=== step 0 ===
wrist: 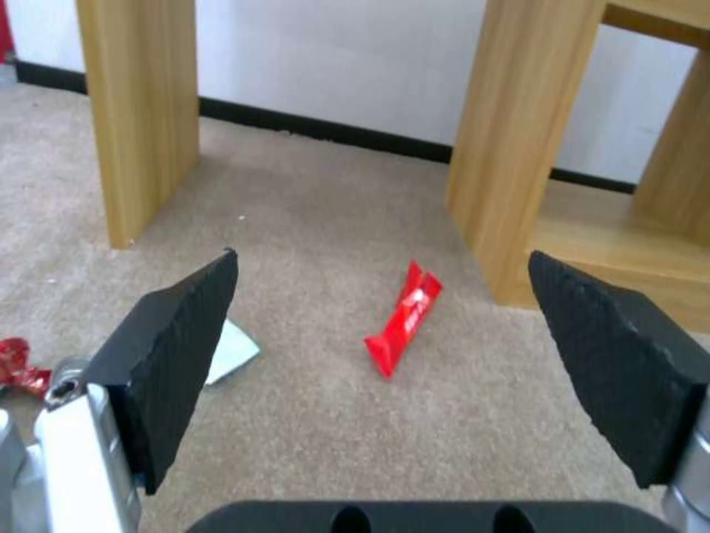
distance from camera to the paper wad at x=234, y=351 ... 19.4 inches
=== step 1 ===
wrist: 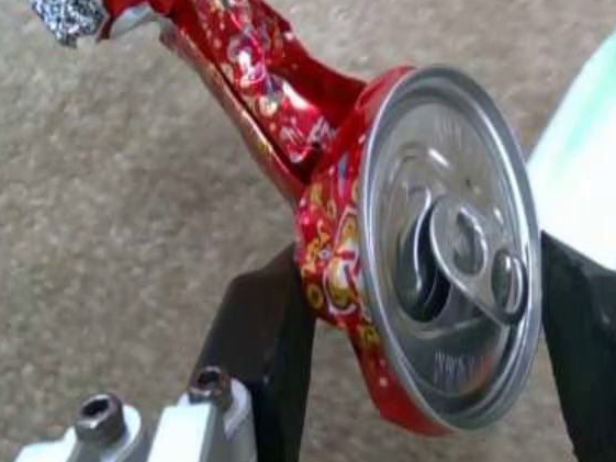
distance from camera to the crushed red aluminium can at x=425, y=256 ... 4.3 inches
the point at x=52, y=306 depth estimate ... 6.1 inches
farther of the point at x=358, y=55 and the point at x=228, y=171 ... the point at x=358, y=55
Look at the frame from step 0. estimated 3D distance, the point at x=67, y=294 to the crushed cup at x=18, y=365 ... 6.0 inches
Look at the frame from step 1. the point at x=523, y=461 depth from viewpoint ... 5.7 inches
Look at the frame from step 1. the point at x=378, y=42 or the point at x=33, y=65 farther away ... the point at x=378, y=42
